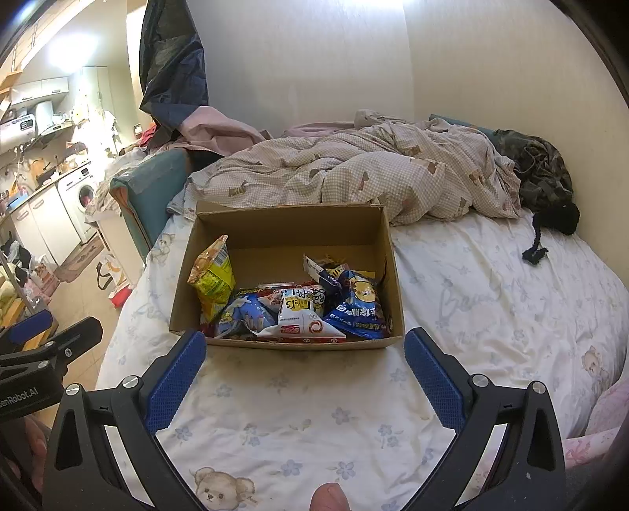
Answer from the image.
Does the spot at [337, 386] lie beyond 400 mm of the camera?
no
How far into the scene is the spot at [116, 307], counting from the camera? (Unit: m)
Its depth is about 1.032 m.
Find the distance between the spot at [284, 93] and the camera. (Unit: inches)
The spot at [284, 93] sits about 54.8 in away.
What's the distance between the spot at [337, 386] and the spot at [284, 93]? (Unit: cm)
Roughly 174.9 cm.
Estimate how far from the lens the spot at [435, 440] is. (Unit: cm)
The depth is 19.0 cm.
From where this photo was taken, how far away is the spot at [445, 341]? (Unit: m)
0.295 m from the camera.
